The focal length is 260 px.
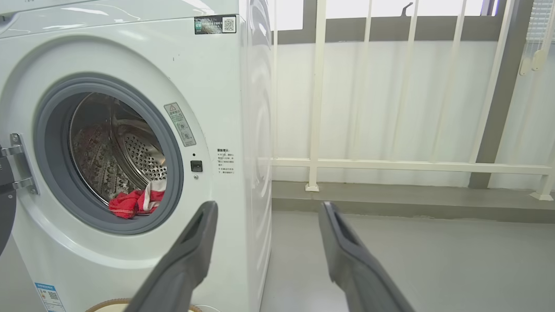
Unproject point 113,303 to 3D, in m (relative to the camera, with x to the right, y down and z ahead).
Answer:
(-0.373, 0.337, 0.524)

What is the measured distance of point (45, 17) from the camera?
1.326ft

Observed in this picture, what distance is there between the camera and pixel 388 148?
1.371 m

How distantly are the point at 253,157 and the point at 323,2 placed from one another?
0.907 metres

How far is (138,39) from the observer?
0.402 m

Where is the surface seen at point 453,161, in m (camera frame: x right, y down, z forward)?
(0.925, 0.028, 1.384)

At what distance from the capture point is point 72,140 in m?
0.551

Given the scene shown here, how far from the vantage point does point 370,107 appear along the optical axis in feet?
4.335

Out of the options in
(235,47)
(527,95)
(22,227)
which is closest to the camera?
(235,47)

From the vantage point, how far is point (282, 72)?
1282mm

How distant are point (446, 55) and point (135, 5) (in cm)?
134.8

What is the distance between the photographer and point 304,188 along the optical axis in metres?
1.389

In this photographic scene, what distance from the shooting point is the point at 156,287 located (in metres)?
0.062

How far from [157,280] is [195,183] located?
434 mm

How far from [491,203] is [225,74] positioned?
1456mm

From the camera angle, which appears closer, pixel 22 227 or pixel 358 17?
pixel 22 227

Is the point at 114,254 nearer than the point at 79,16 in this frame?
No

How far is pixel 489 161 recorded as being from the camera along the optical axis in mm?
1323

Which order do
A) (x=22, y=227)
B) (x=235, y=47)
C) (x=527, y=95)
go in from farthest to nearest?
1. (x=527, y=95)
2. (x=22, y=227)
3. (x=235, y=47)

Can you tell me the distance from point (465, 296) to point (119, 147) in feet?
3.873

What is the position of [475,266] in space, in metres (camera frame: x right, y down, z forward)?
(0.691, 0.387, 0.894)

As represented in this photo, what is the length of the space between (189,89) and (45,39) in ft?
0.914

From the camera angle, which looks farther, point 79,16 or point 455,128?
point 455,128
